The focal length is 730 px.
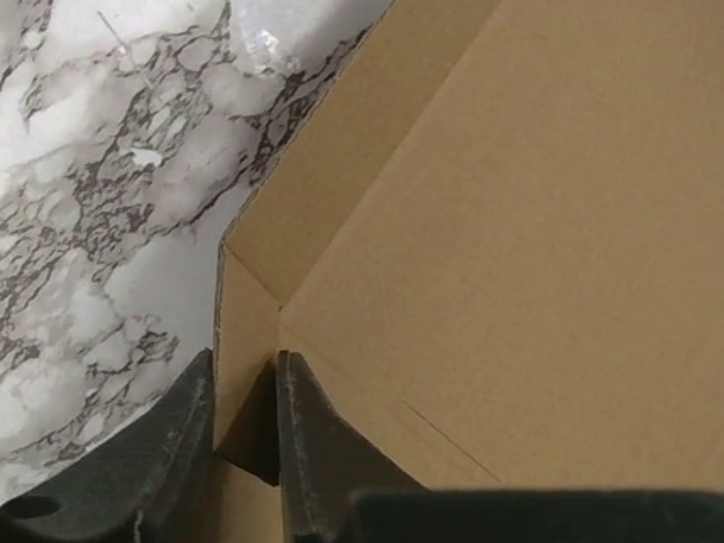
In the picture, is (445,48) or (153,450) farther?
(445,48)

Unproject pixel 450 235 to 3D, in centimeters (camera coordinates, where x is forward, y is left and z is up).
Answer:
(21.4, -2.5, 1.0)

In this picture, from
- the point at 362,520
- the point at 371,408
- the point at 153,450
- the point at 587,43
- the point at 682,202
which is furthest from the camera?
the point at 682,202

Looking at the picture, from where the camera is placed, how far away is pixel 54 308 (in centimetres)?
21.4

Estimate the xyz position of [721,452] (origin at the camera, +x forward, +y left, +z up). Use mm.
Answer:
(278, -129, -66)

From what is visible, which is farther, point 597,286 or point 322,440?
point 597,286

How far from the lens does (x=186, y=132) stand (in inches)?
8.77

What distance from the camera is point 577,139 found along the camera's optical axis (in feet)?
0.771

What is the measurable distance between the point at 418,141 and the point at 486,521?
0.181 meters

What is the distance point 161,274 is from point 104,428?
0.051 meters

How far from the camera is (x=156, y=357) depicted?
22.4cm

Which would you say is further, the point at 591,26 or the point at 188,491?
the point at 591,26

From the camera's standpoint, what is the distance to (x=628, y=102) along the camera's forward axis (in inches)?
9.59

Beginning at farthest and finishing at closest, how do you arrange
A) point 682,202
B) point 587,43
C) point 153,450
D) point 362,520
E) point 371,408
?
point 682,202, point 587,43, point 371,408, point 153,450, point 362,520

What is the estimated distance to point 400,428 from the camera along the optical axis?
208 mm

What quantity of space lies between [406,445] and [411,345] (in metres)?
0.029

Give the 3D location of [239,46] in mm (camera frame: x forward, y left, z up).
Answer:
(226, 39, 70)

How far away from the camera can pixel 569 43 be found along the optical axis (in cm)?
23.1

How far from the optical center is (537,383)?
234 mm

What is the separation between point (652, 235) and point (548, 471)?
85mm

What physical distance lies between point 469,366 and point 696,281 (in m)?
0.098

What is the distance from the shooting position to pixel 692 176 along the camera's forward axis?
259 mm

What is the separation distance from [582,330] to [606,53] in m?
0.088
